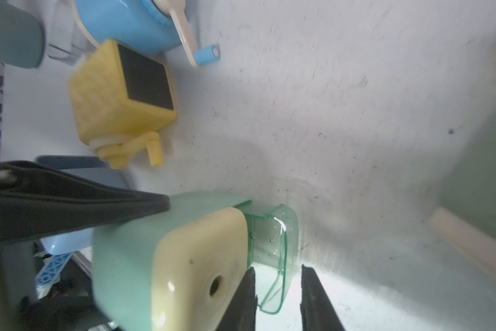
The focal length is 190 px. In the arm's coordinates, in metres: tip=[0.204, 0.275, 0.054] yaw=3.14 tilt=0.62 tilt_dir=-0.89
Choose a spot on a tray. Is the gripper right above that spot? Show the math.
Tray: at (281, 239)
Going straight down, the gripper lands at: (297, 242)
Offset right in the picture: about -0.011 m
Offset up in the picture: about 0.001 m
Picture right, in the arm's axes = (cos(yaw), sin(yaw)) = (cos(3.14), sin(3.14)) = (-1.000, 0.002)
Picture up, in the arm's axes = (-sin(yaw), cos(yaw)) = (-0.002, -1.000)
Move = offset right * picture right + offset up * picture up = -0.011 * (-1.000, 0.002) + 0.001 * (-0.002, -1.000) = (0.011, -0.001) m
Goal = tip + move = (0.204, 0.275) + (0.011, -0.001) = (0.215, 0.274) m
Distance to move = sqrt(0.011^2 + (-0.001)^2) = 0.011 m
Lined up (within 0.02 m)? 0.011 < 0.02, so yes
